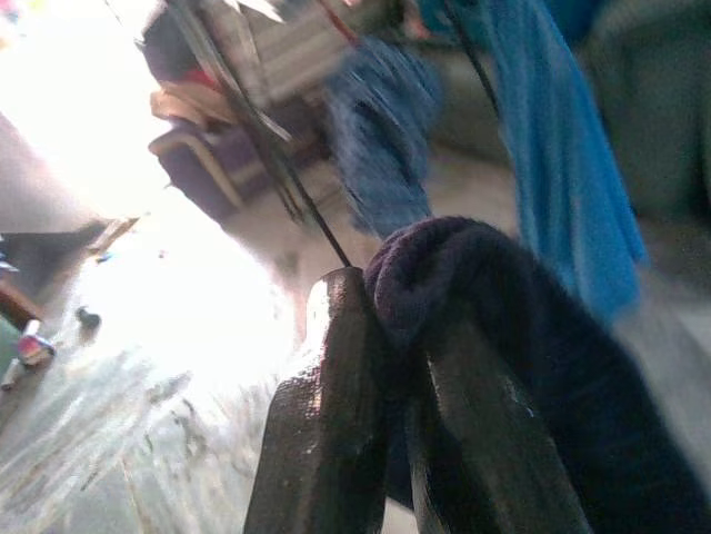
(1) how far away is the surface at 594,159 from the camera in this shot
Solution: around 0.545 metres
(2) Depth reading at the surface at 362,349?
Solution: around 0.065 metres
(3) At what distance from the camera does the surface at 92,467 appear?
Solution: around 1.170 metres
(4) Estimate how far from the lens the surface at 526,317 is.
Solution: around 0.083 metres
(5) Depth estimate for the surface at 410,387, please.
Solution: around 0.075 metres
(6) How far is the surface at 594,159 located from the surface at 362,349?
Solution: around 0.580 metres
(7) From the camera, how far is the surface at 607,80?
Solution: around 0.889 metres
